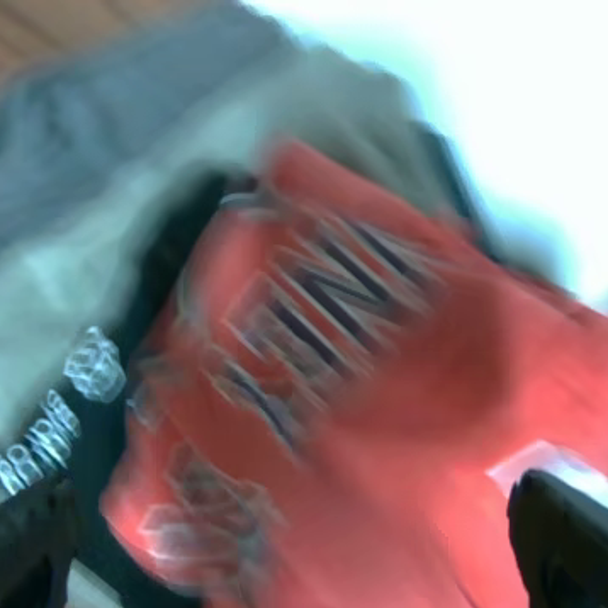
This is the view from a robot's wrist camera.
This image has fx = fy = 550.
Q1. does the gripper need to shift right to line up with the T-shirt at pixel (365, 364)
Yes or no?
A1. yes

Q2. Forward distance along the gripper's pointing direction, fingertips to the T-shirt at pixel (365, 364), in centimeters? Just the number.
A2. 9.8

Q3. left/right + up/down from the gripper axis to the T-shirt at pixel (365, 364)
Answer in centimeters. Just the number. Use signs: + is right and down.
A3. 2.5, 3.3

